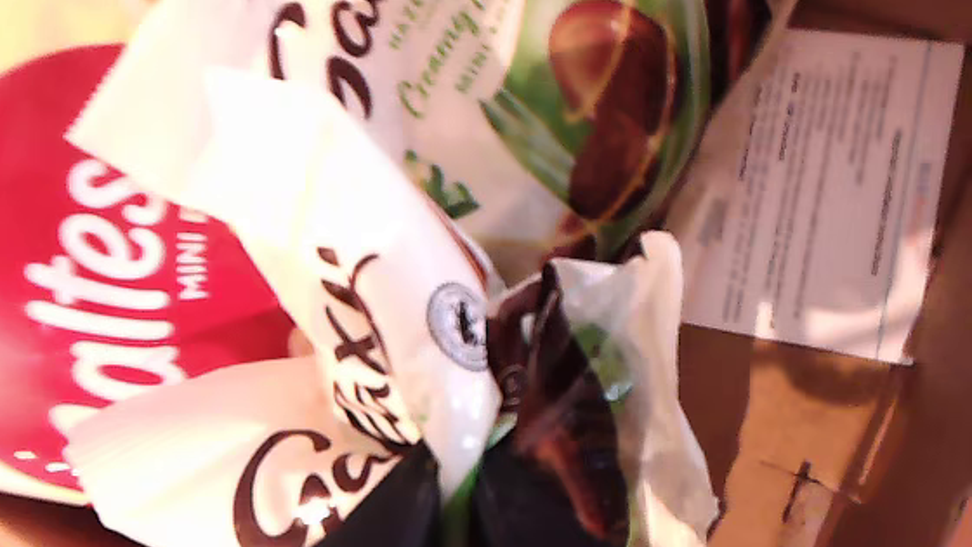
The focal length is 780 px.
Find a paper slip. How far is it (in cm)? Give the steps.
Pixel: (816, 238)
Opposite edges: (795, 342), (852, 35)
Size in pixels = √((852 − 795)² + (342 − 35)²) = 312 px
True size ≈ 8.0 cm
Distance from the camera = focal length × true size ÷ size in pixels = 780 × 8.0 ÷ 312 = 20.0 cm
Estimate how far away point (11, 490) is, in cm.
16.9
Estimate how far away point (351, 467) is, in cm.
13.2
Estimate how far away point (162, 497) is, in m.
0.147
